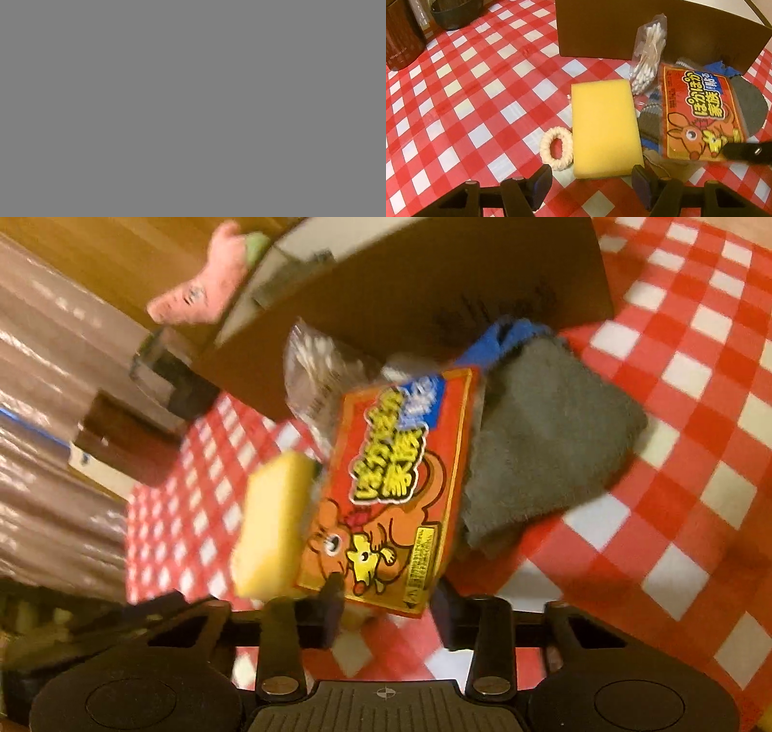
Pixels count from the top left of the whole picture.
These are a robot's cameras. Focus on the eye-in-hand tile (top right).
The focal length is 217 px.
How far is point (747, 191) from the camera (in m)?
0.219
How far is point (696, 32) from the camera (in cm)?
26.2
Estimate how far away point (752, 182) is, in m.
0.224
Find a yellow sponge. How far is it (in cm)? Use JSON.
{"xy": [605, 127], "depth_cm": 22.3}
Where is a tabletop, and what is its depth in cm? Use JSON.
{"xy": [463, 94], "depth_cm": 28.0}
